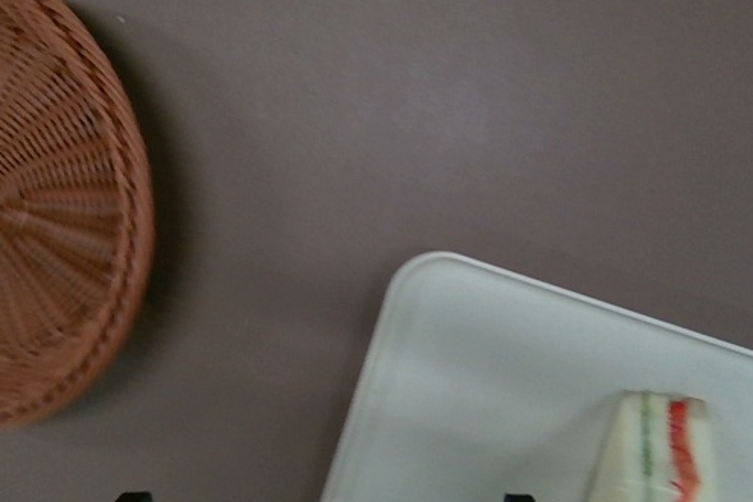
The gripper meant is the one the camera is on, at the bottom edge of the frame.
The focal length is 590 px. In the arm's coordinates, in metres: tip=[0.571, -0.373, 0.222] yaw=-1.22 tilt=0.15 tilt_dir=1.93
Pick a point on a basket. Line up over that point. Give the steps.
Basket: pixel (19, 204)
Spot straight below the gripper: (405, 337)
Gap right in the image ≈ -0.253 m
Gap up in the image ≈ 0.086 m
Image right, in the arm's axes = (cos(yaw), sin(yaw)) = (cos(-1.22), sin(-1.22)) = (0.344, -0.939)
Image up, in the arm's axes = (-sin(yaw), cos(yaw)) = (0.939, 0.344)
Move = gap right * image right + gap up * image up = -0.253 * (0.344, -0.939) + 0.086 * (0.939, 0.344) = (-0.006, 0.267) m
Target = tip + move = (0.571, -0.373) + (-0.006, 0.267) = (0.565, -0.106) m
Length of the move = sqrt((-0.006)^2 + 0.267^2) = 0.267 m
Lined up before the move (within 0.02 m)? 0.267 >= 0.02, so no
